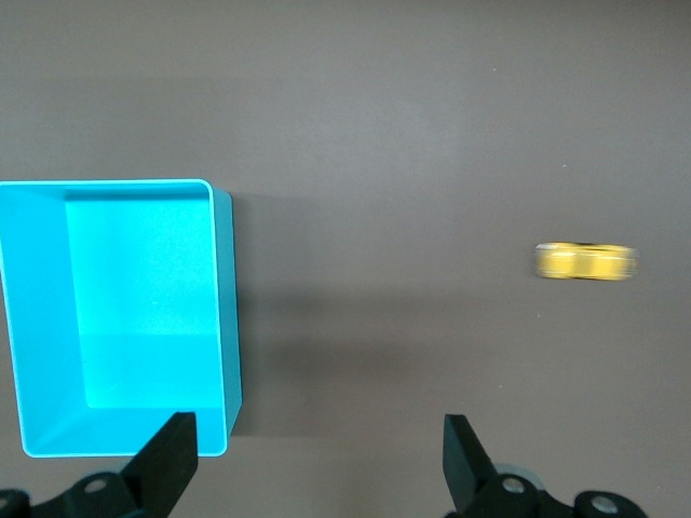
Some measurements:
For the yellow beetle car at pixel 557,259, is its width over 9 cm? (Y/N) N
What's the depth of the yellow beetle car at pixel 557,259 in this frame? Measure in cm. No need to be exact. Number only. 52
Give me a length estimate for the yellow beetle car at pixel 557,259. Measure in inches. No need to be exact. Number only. 5
